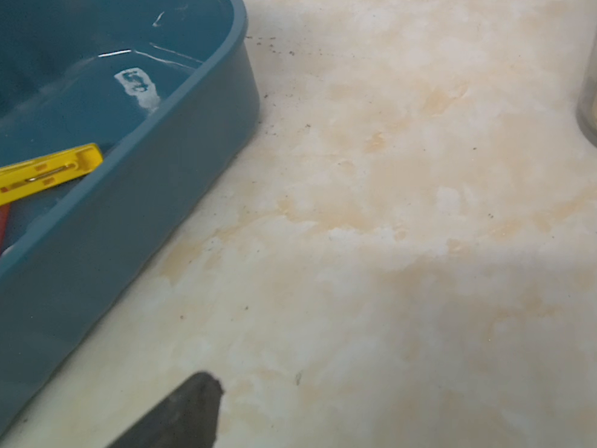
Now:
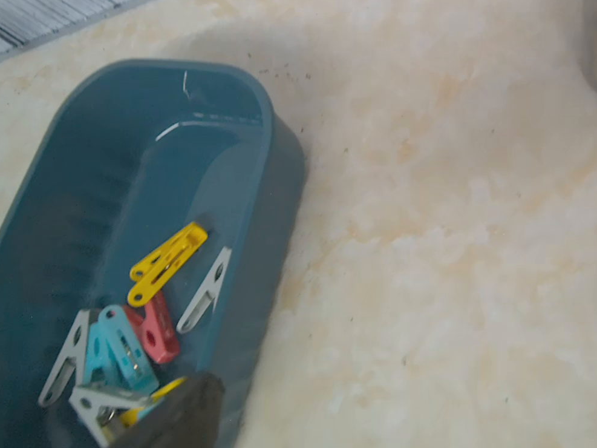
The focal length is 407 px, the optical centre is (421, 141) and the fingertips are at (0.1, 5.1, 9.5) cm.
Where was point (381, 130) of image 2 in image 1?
[354, 118]
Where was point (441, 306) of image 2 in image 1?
[368, 319]
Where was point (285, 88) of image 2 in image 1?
[262, 56]
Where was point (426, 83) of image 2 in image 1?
[414, 89]
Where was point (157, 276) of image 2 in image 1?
[11, 186]
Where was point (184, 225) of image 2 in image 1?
[80, 145]
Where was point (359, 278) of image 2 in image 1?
[275, 261]
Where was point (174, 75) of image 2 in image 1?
out of view
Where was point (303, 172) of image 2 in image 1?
[251, 129]
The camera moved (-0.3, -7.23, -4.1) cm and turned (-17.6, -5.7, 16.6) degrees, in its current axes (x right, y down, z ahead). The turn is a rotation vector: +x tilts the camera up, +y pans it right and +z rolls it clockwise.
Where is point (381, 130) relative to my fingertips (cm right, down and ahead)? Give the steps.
In image 1: (354, 118)
Lens distortion: small
Corrected for the turn = (354, 118) rotated by (17.6, 5.7, -16.6) degrees = (369, 5)
Parallax in y = 5 - 130 = -125 px
Pixels from centre = 5 - 141 = -136 px
Depth = (focal length × move down - pixels from centre × move ahead) / parallax = (407 × (-7.23) - (-136) × (-4.1)) / (-125) = (-2942.61 - 557.6) / (-125) = -3500.21 / (-125) = 28.0 cm
Right of the camera = (x - centre x) × depth / focal length = (381 - 421) × 28.0 / 407 = -2.8 cm
Down from the camera = (y - centre y) × depth / focal length = (130 - 141) × 28.0 / 407 = -0.8 cm
Offset = (right, down, depth) - fingertips = (-2.8, -0.8, 28.0) - (0.1, 5.1, 9.5) = (-2.9, -5.9, 18.5) cm
Would closing now pinch that exact spot? no
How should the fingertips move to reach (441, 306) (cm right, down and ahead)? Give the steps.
In image 1: (368, 319)
Lens distortion: small
Corrected for the turn = (368, 319) rotated by (17.6, 5.7, -16.6) degrees = (443, 186)
Parallax in y = 186 - 306 = -120 px
Pixels from centre = 186 - 141 = 45 px
Depth = (focal length × move down - pixels from centre × move ahead) / parallax = (407 × (-7.23) - 45 × (-4.1)) / (-120) = (-2942.61 - (-184.5)) / (-120) = -2758.11 / (-120) = 23.0 cm
Right of the camera ≈ 1.1 cm
Down from the camera ≈ 8.7 cm
Offset = (right, down, depth) - fingertips = (1.1, 8.7, 23.0) - (0.1, 5.1, 9.5) = (1.0, 3.6, 13.5) cm
Would closing now pinch that exact spot? no
